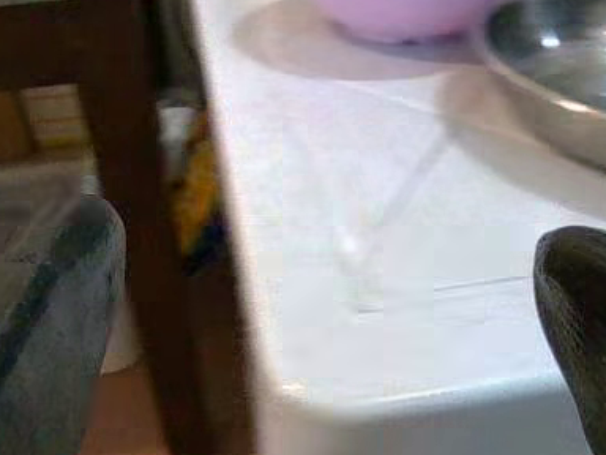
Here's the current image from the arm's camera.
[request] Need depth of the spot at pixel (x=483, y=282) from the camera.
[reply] 18.4 centimetres
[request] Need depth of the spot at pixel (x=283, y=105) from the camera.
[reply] 28.0 centimetres
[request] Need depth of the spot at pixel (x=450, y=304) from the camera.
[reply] 17.8 centimetres
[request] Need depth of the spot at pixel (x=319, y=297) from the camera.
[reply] 18.2 centimetres
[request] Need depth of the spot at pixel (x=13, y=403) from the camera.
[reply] 6.3 centimetres
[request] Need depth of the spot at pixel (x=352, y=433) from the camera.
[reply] 15.6 centimetres
